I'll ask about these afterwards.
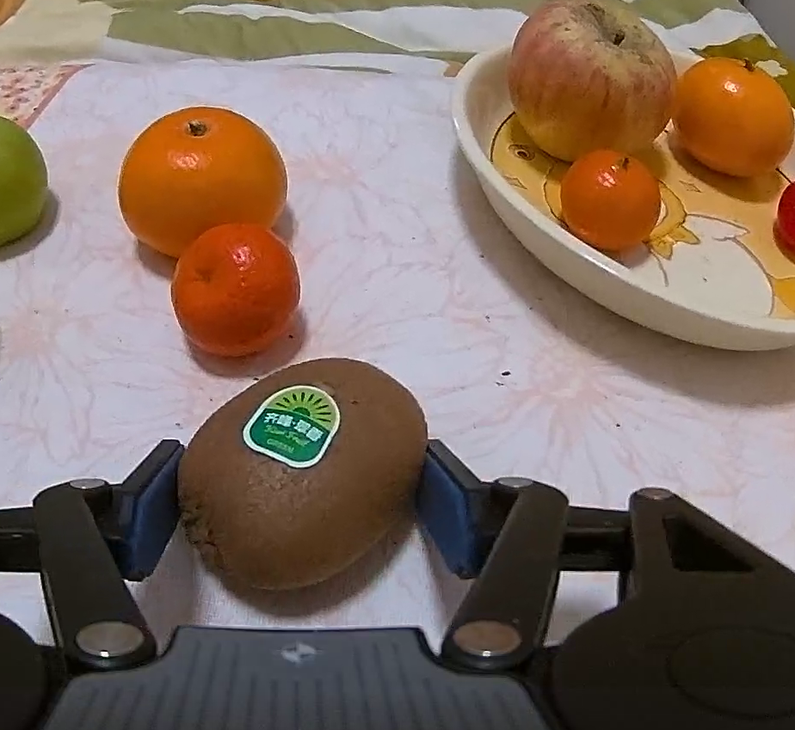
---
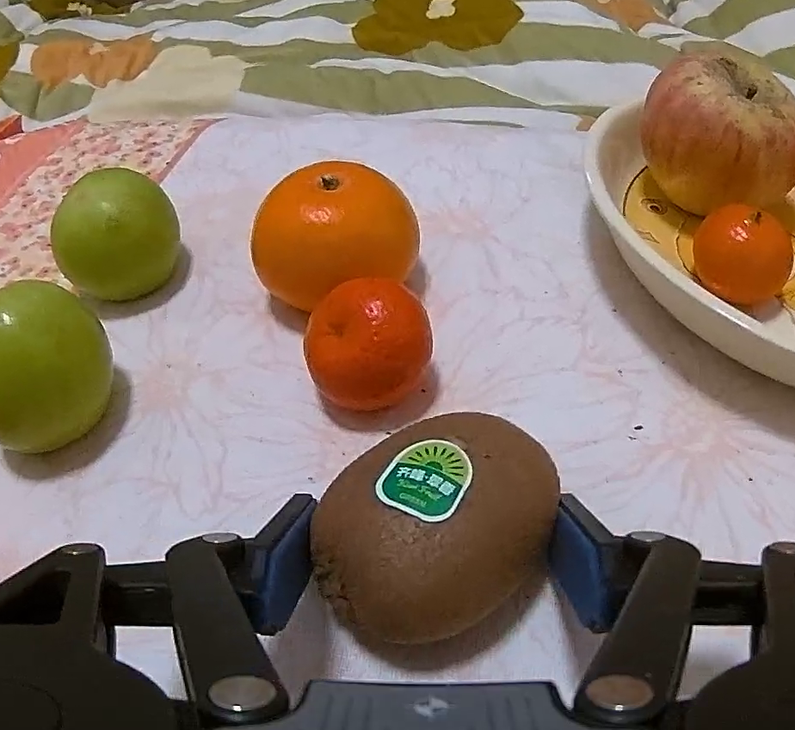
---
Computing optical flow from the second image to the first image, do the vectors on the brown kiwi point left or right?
left
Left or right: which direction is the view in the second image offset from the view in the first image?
left
